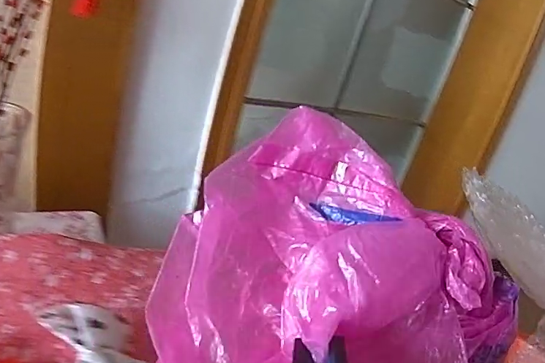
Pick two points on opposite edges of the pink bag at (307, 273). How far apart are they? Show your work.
Actual size ≈ 10.8 cm
Edges: (152, 291), (486, 253)
Size in pixels = √((486 − 152)² + (291 − 253)²) = 336 px
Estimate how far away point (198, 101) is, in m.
0.859
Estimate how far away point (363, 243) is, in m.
0.129
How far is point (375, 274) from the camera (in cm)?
12.5
